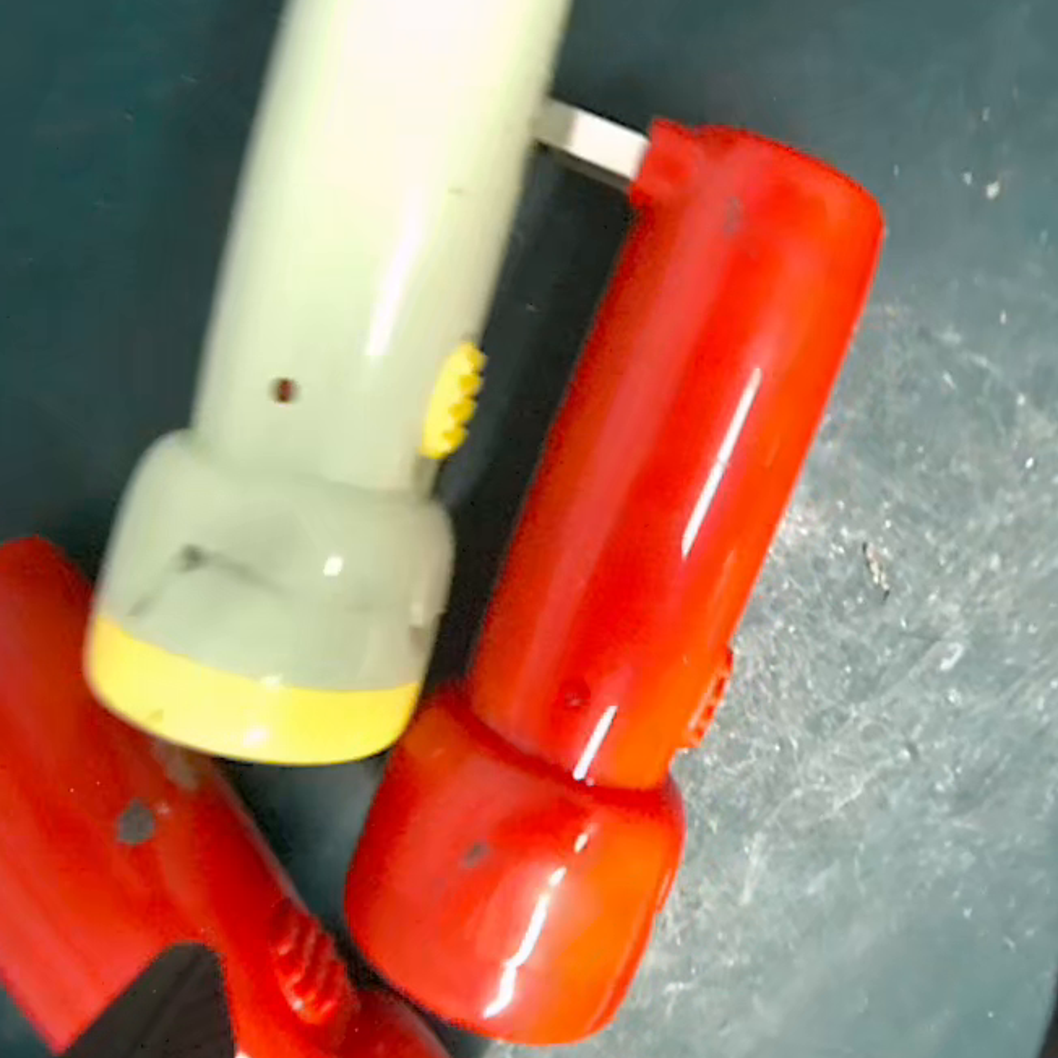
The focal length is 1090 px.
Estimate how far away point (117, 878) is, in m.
0.15
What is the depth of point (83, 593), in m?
0.16
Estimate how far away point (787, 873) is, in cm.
19.6
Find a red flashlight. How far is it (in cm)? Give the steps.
Pixel: (520, 849)
Opposite edges: (459, 1023), (770, 143)
Size in pixels = √((770 − 459)² + (1023 − 143)²) = 933 px
Actual size ≈ 11.7 cm
Distance from the camera = focal length × actual size / size in pixels = 1090 × 11.7 / 933 = 13.7 cm
